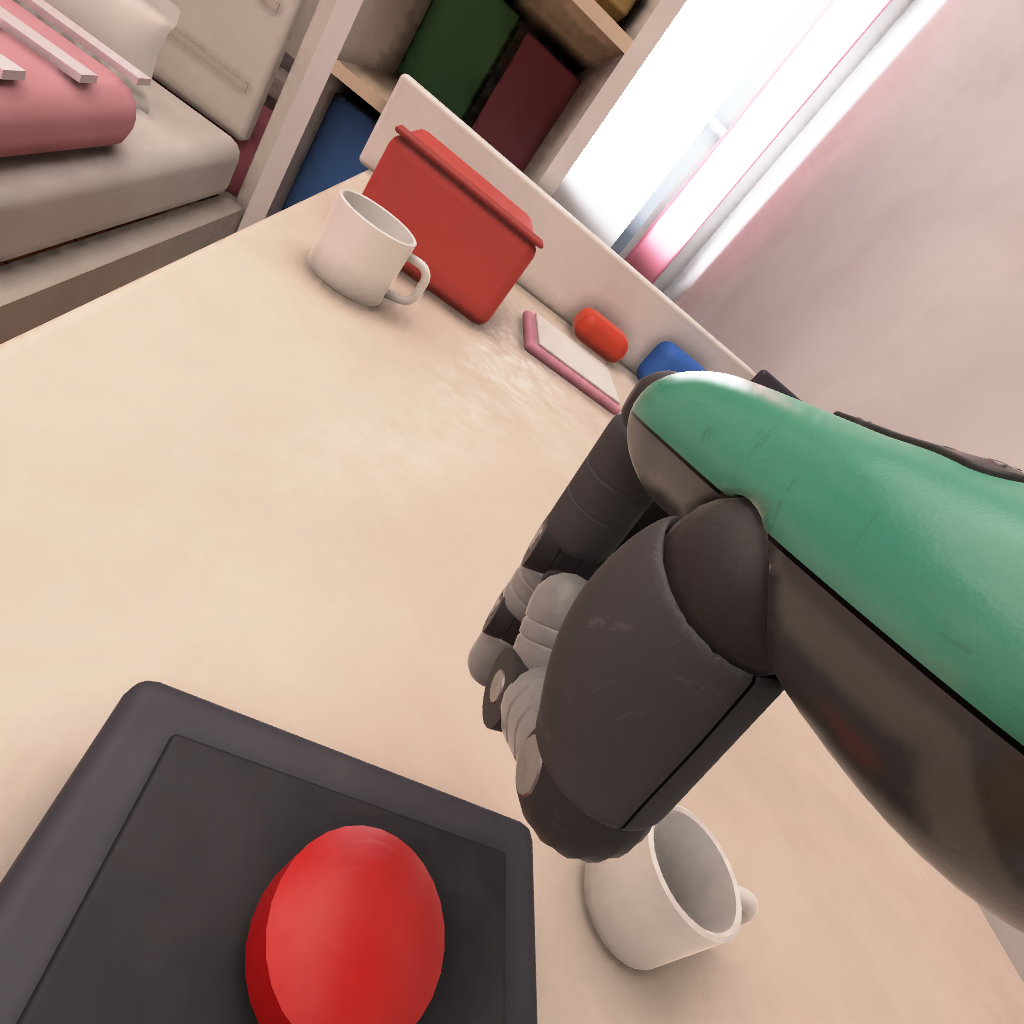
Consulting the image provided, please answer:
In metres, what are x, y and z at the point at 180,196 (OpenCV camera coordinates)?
(-0.871, -0.829, 1.546)

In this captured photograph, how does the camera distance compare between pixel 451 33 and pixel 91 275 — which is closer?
pixel 91 275

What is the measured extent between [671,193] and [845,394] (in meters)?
1.404

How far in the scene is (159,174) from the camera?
1.381 meters

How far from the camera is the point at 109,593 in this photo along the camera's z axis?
0.284 metres

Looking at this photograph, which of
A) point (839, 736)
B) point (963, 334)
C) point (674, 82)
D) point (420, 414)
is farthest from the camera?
point (674, 82)

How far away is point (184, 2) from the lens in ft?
5.264

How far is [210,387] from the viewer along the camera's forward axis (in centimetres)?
43.5

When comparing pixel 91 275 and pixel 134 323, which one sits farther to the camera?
pixel 91 275

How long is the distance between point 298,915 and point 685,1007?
27.9cm

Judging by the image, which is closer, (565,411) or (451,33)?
(565,411)

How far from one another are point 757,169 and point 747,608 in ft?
8.886

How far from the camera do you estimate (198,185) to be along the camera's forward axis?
1.613m

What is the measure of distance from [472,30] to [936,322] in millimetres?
1468

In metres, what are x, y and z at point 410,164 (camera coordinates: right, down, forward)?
(-0.139, -0.475, 0.804)

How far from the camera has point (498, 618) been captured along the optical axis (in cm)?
19.6

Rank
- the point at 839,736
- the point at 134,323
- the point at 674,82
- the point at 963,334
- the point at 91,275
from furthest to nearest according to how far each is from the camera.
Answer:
the point at 674,82
the point at 91,275
the point at 963,334
the point at 134,323
the point at 839,736

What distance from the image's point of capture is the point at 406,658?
0.372 m

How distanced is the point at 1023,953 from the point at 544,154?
170.2 centimetres

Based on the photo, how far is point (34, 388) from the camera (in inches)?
13.31

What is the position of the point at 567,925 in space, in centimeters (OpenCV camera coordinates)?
(3.0, 22.1, 31.4)

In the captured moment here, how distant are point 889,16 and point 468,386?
2.391 meters

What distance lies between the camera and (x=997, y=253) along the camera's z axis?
1168 mm
